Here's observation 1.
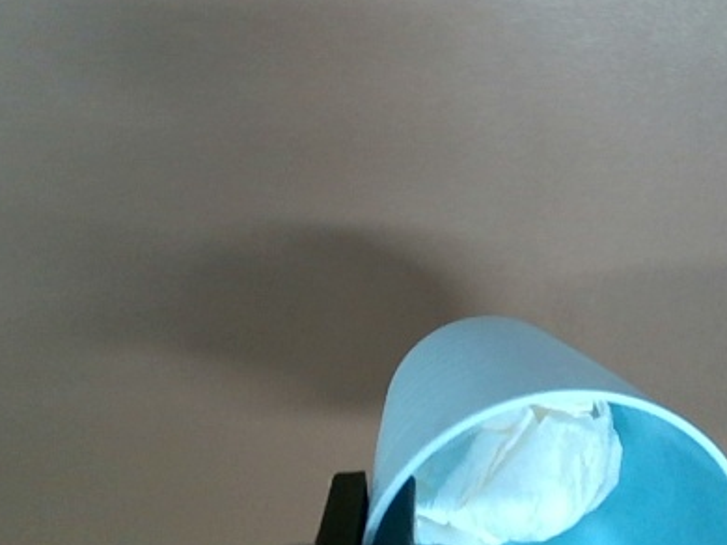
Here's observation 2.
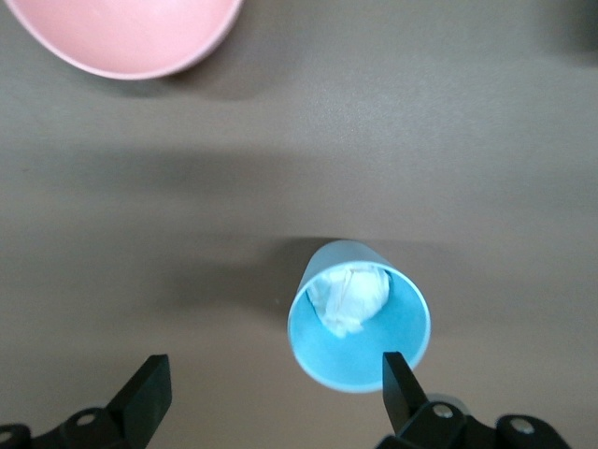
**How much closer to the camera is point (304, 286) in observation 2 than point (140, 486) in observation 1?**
0.119 m

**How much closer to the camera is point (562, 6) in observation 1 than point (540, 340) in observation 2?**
0.052 m

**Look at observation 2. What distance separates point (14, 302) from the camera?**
~0.285 m

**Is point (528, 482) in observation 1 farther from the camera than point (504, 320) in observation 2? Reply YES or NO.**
NO

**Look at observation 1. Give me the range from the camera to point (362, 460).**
~0.298 m

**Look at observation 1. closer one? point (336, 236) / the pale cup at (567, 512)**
the pale cup at (567, 512)

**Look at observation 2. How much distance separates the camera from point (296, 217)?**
~0.263 m

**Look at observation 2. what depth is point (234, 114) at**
~0.248 m

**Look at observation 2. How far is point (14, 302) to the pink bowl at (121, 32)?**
~0.224 m

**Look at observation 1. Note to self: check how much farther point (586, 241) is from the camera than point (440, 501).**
~0.070 m

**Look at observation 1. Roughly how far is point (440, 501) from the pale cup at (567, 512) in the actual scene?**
~0.033 m

